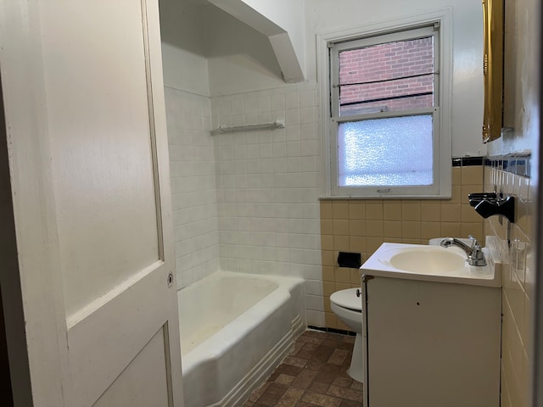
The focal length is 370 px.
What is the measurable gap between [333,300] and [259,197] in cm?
101

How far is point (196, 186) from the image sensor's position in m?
2.90

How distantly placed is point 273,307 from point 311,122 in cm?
133

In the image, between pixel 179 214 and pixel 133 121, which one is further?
pixel 179 214

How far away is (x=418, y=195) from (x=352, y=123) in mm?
681

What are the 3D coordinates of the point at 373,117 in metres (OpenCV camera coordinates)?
(0.71, -0.60, 2.56)

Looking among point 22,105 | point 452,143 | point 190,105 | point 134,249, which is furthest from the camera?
point 190,105

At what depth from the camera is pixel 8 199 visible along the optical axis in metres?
0.59

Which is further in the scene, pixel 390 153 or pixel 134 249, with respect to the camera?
pixel 390 153

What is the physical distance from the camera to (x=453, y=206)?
2.38 metres

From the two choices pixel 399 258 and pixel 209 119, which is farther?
pixel 209 119

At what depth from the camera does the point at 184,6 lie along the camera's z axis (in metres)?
2.78

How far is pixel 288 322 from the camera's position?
2602mm

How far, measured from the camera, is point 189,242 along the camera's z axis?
284 cm

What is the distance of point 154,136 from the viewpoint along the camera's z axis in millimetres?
1135

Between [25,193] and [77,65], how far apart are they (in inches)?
13.3

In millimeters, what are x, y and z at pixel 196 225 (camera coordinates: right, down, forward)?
(-589, 176, 2904)

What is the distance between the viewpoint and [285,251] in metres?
2.92

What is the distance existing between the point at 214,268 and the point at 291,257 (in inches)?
27.1

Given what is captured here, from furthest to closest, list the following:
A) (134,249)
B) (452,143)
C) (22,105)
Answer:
(452,143)
(134,249)
(22,105)

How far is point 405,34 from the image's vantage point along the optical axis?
8.05ft

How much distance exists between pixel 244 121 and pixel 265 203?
67 centimetres

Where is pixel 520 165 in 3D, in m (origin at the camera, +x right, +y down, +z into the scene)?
(0.54, -0.08, 0.80)
